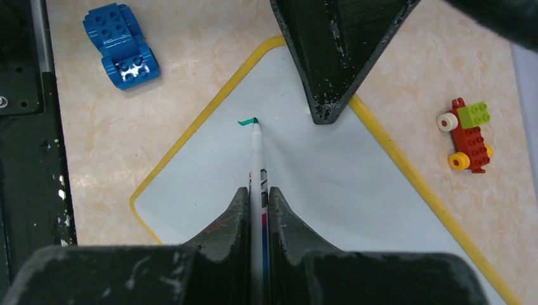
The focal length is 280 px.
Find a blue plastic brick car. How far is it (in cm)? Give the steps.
Position in the image: (111, 25)
Endpoints: (102, 54), (142, 34)
Apparent size = √((142 - 102)² + (54 - 34)²) = 45 px
Physical size ≈ 5.2 cm
Depth = focal length · physical size / apparent size = 280 · 5.2 / 45 = 32.4 cm
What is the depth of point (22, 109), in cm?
31.0
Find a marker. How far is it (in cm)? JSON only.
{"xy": [258, 194], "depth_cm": 12.2}
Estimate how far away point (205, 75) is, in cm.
36.3
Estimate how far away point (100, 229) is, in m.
0.328
